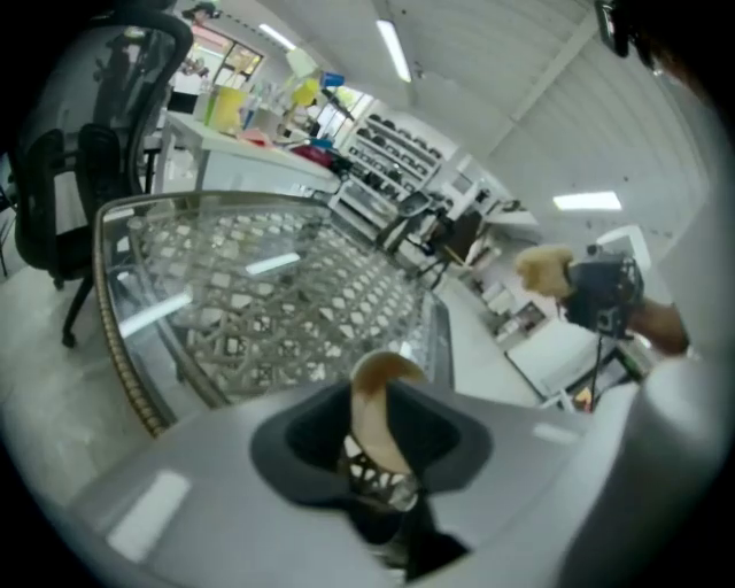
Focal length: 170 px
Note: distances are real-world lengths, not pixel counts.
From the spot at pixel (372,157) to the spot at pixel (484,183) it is 2.64 m.
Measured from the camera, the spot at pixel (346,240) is 0.48 m away.
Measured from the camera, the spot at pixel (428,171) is 2.81 m away.
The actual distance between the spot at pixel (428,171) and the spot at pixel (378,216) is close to 1.34 m.
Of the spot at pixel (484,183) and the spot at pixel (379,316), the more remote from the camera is the spot at pixel (484,183).
